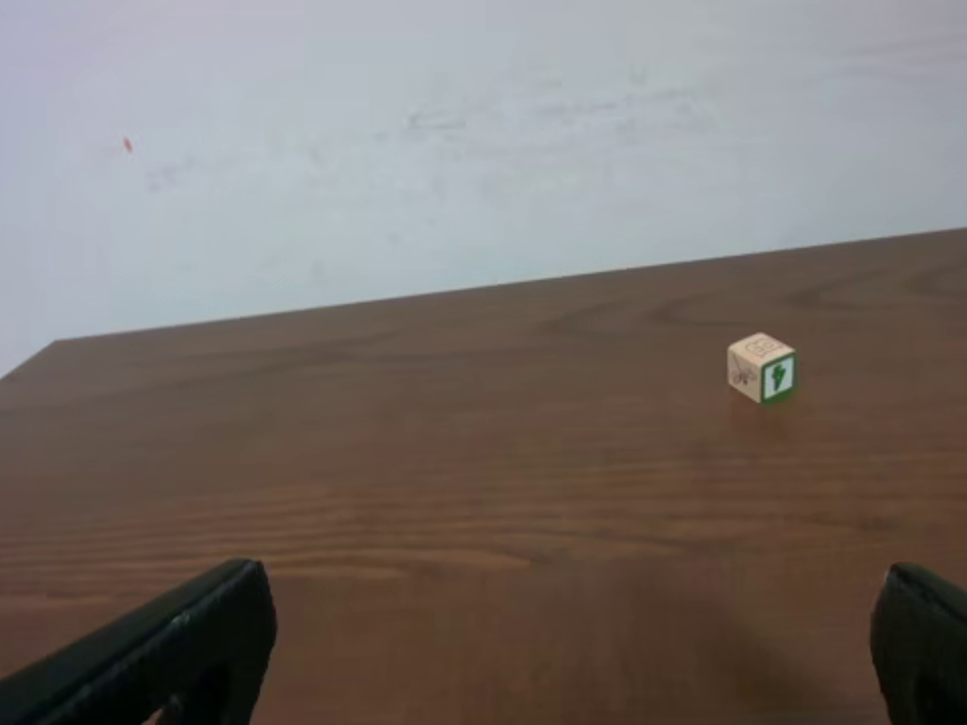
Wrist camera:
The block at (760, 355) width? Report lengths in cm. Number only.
4.0
